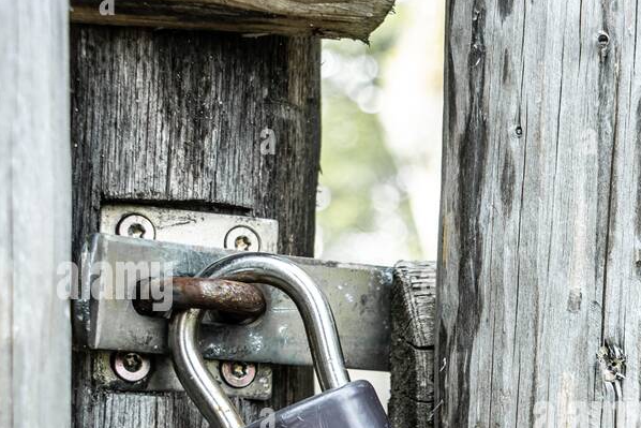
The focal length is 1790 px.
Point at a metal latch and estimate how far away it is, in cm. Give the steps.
Pixel: (222, 336)
Endpoints: (79, 289), (386, 322)
Size in the image = sqrt((386 - 79)**2 + (322 - 289)**2) = 309 px
True size ~ 9.7 cm
Distance = focal length * true size / size in the image = 1790 * 9.7 / 309 = 56.2 cm
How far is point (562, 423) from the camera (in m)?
0.544
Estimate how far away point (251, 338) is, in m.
0.565
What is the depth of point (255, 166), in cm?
57.8
